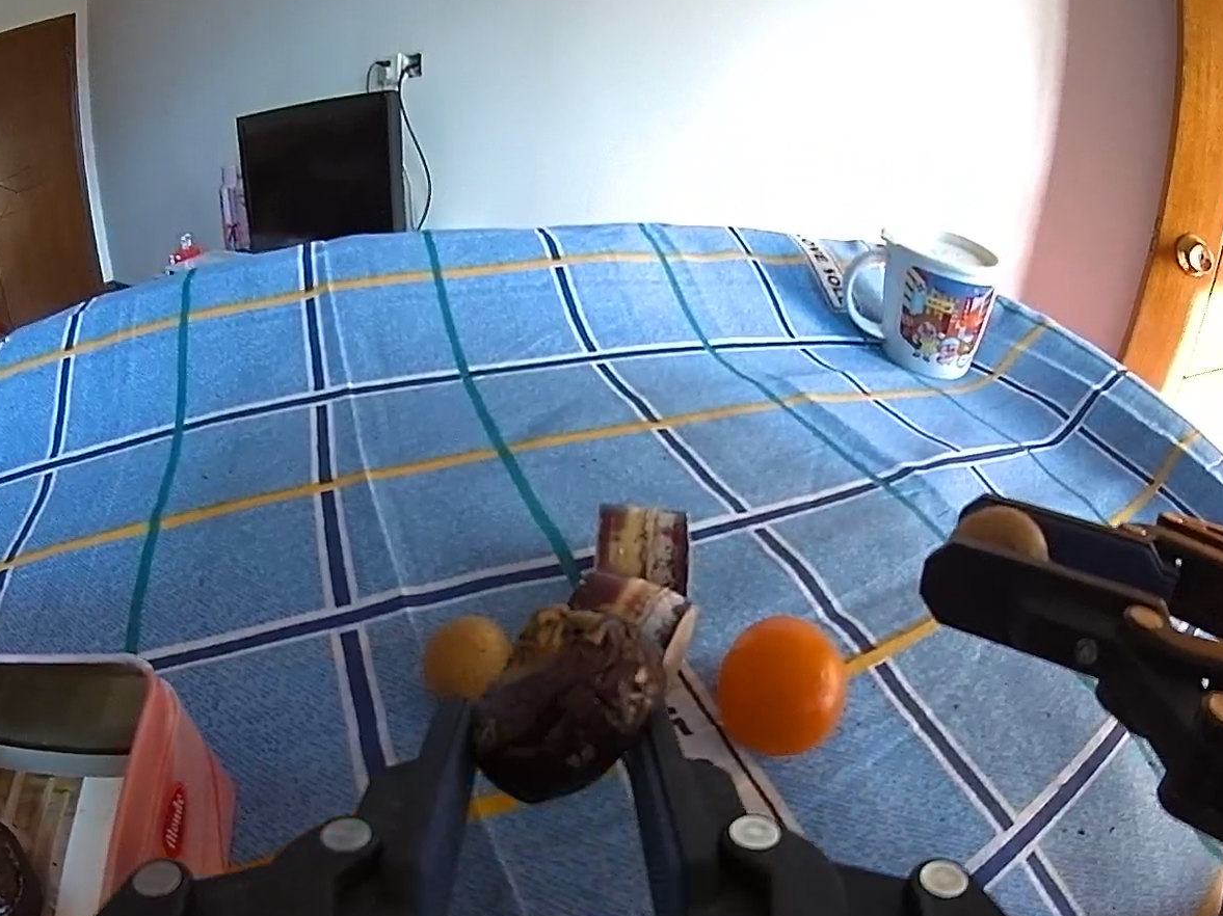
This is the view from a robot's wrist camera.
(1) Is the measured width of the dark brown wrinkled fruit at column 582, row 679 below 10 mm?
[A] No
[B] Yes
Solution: [A]
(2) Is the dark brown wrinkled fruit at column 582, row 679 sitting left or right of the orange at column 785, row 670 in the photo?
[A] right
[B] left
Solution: [B]
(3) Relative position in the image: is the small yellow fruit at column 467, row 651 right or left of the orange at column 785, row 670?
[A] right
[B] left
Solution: [B]
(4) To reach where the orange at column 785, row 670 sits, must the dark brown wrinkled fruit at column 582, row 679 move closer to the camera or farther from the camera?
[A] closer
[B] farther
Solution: [B]
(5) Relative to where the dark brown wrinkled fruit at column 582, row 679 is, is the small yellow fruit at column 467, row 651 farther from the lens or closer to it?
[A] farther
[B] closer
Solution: [A]
